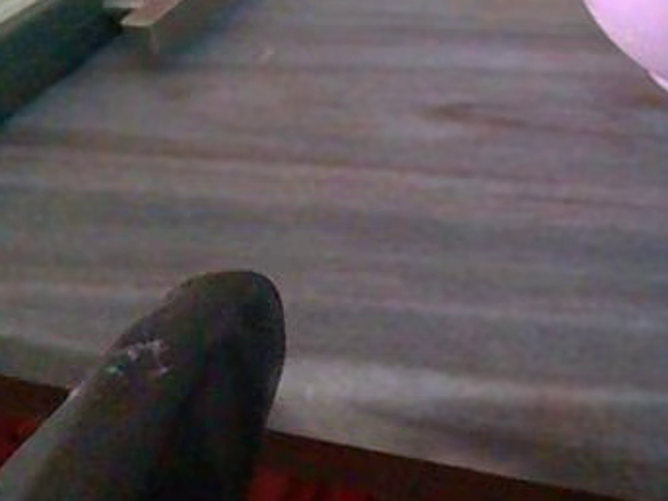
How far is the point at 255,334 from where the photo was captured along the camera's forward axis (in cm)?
9.0

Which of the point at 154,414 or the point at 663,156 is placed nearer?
the point at 154,414

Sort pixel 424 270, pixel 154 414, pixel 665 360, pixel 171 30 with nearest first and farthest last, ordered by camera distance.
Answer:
1. pixel 154 414
2. pixel 665 360
3. pixel 424 270
4. pixel 171 30

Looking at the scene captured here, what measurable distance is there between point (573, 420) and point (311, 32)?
0.638ft

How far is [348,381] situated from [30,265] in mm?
87

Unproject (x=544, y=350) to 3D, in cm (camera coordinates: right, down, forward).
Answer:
(4.4, 2.1, 16.1)

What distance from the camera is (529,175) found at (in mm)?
212

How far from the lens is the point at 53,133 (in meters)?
0.24

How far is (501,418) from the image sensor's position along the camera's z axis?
14.9 cm

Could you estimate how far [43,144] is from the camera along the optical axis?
0.24 metres

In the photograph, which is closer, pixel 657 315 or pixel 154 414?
pixel 154 414

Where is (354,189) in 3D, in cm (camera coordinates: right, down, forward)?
(0.6, -1.6, 21.3)

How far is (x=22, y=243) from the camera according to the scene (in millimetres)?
204

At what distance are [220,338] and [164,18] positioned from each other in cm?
22.1

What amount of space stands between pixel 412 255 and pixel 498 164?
0.05 meters

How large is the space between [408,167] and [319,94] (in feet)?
0.17

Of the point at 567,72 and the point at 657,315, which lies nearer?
the point at 657,315

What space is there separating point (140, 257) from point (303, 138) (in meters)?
0.06

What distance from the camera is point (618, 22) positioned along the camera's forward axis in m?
0.23

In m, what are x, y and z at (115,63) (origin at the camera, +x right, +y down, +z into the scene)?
(-0.073, -0.063, 0.281)

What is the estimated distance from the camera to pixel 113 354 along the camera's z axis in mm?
78

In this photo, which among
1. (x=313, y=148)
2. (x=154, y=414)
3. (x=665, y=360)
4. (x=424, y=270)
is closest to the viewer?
(x=154, y=414)

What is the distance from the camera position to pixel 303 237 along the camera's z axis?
0.648ft
